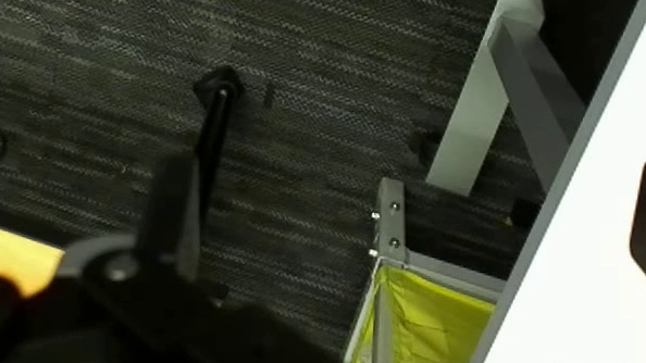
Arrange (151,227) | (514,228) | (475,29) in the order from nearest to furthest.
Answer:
(151,227) → (475,29) → (514,228)

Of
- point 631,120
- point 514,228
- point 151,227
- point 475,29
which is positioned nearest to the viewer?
point 151,227

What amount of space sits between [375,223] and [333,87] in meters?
0.261

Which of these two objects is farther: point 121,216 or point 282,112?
point 121,216

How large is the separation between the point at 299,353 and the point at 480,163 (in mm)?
1243

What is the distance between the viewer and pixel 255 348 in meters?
0.092

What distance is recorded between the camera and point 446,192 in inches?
56.00

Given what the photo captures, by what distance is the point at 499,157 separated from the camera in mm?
1385

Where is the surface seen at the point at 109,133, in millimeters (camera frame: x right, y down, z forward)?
(-400, -90, 1467)

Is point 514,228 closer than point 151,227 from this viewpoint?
No

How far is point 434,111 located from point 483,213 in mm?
205

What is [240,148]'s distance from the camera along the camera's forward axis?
4.741ft

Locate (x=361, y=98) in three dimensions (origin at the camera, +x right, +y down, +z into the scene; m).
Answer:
(0.066, -0.145, 1.382)

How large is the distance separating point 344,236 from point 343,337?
0.217 meters

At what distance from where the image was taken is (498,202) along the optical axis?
1423mm

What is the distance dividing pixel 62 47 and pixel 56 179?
273mm

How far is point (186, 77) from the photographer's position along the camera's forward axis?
1.404 m

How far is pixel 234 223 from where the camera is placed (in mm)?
1508

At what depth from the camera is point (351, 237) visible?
1.488 meters

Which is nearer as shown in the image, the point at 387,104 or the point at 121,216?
the point at 387,104

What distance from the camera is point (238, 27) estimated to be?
1.356m

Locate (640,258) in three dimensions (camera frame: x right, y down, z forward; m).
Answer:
(0.063, 0.015, 0.165)

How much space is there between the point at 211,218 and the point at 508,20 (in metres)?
0.658
